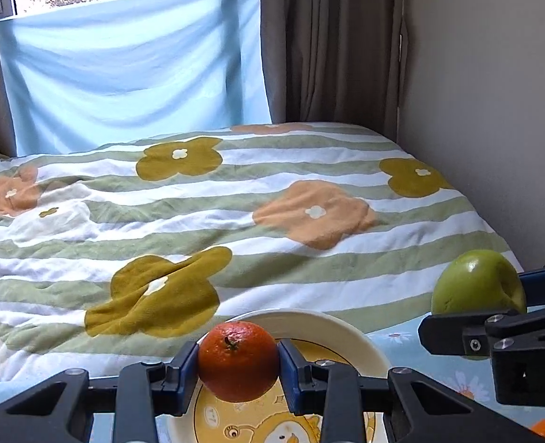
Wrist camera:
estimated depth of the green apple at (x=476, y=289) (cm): 13.1
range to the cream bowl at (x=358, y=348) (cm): 30.4
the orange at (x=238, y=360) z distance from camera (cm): 12.0
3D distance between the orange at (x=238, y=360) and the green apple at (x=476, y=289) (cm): 10.4
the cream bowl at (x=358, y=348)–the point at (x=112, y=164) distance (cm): 93.5
